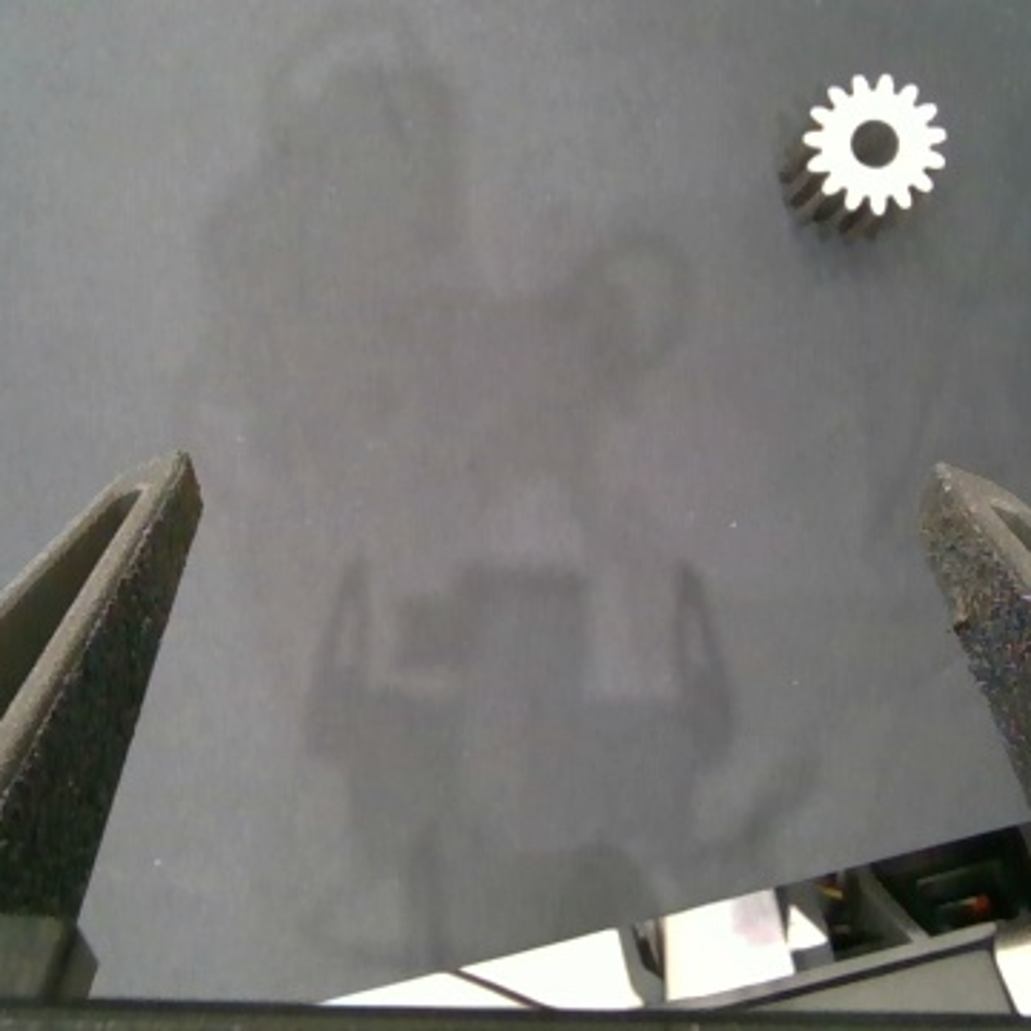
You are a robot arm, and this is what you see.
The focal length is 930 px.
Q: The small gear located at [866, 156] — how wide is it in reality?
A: 40 millimetres
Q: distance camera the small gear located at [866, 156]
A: 293 millimetres
